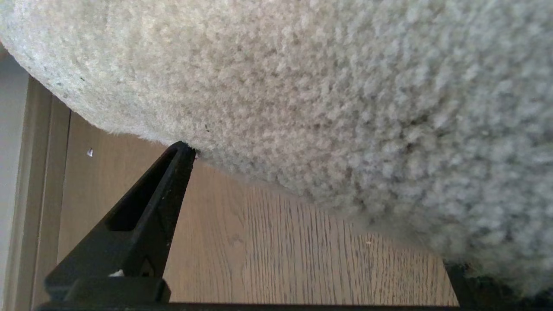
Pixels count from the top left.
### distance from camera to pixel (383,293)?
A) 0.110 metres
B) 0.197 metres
B) 0.197 metres

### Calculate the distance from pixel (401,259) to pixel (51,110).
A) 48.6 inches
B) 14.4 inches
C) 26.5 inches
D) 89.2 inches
C) 26.5 inches

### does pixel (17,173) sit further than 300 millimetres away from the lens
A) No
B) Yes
B) Yes

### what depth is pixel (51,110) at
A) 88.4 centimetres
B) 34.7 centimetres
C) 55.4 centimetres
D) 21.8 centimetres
C) 55.4 centimetres

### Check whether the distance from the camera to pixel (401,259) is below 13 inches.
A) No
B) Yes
B) Yes

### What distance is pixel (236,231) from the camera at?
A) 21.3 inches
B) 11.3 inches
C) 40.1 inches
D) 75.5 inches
B) 11.3 inches

